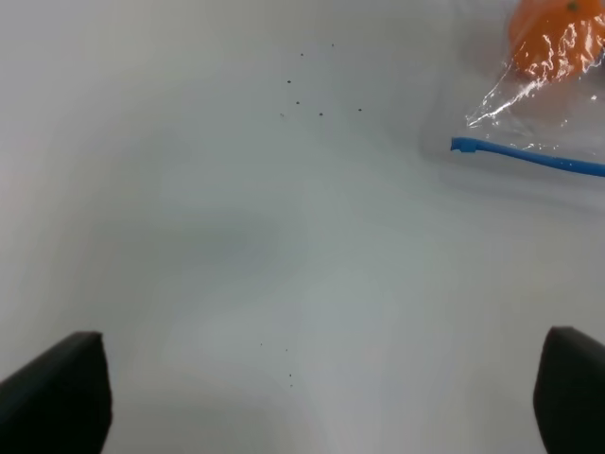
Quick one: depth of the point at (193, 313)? About 335 mm
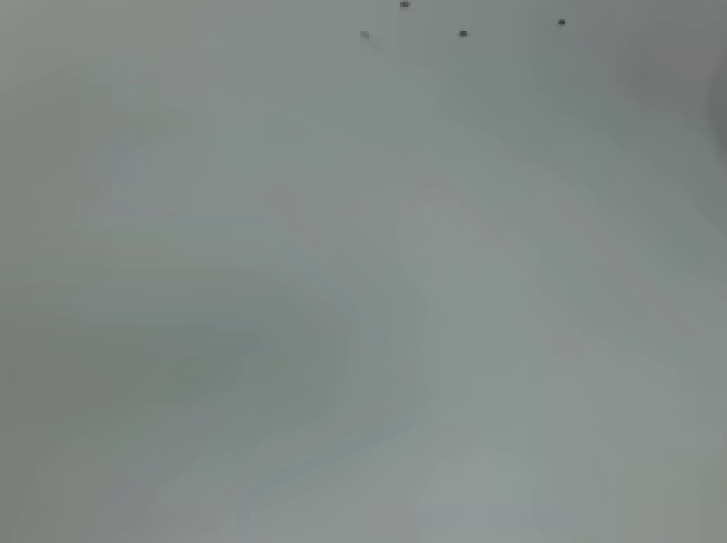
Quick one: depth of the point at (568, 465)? About 339 mm
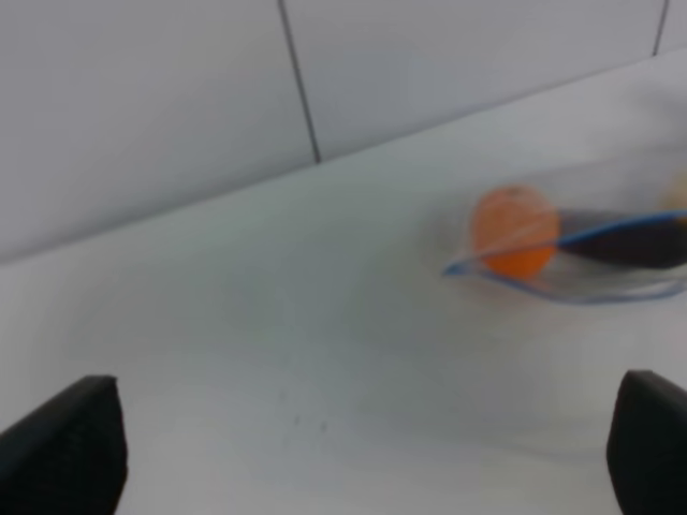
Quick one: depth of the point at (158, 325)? About 606 mm
